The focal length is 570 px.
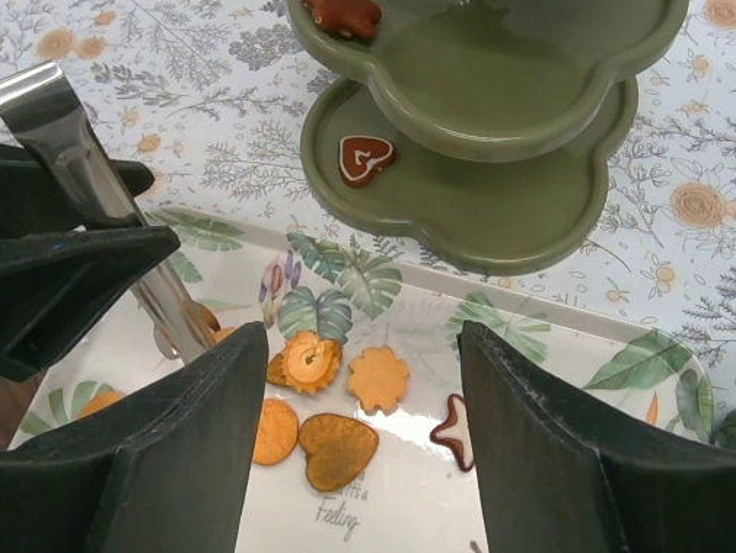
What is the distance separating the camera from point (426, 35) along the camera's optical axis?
34.0 centimetres

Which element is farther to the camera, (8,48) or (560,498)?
(8,48)

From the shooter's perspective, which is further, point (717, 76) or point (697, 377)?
point (717, 76)

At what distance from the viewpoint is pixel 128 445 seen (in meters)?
0.07

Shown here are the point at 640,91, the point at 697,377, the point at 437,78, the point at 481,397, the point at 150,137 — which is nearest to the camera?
the point at 481,397

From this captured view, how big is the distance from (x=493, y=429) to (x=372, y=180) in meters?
0.37

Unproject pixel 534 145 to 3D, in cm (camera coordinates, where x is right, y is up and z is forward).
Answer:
(8.9, 7.1, 30.6)

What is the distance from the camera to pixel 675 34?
327 millimetres

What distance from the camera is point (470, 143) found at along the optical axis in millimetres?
305

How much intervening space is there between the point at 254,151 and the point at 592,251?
29.0 centimetres

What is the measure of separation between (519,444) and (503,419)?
1.1 cm

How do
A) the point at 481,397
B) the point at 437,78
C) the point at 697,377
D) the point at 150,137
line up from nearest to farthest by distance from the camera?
1. the point at 481,397
2. the point at 437,78
3. the point at 697,377
4. the point at 150,137

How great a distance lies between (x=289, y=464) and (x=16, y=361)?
204mm

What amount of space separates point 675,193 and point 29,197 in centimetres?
43.3

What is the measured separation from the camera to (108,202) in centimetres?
23.2

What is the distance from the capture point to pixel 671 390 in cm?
38.6

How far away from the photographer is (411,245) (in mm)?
448

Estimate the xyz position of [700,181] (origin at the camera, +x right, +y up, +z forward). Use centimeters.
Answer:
(26.0, 7.4, 44.2)

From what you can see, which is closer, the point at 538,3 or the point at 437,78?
the point at 437,78

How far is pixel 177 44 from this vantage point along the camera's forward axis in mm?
550

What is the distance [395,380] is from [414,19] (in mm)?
231

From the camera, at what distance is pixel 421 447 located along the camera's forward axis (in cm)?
38.3

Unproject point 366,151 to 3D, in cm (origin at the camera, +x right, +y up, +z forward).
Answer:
(-0.1, 10.3, 46.8)
